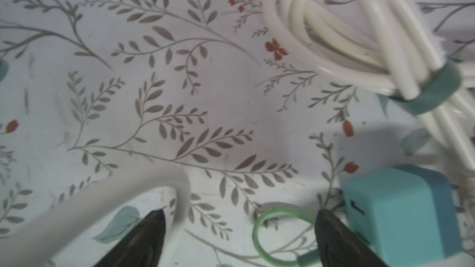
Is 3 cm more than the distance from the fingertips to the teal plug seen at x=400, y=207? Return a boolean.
False
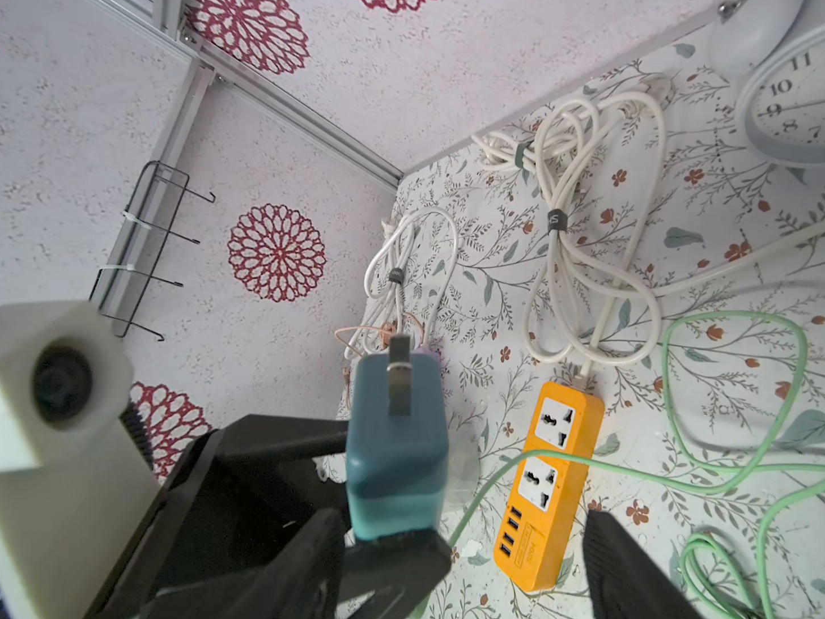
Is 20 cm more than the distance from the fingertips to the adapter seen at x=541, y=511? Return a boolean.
False
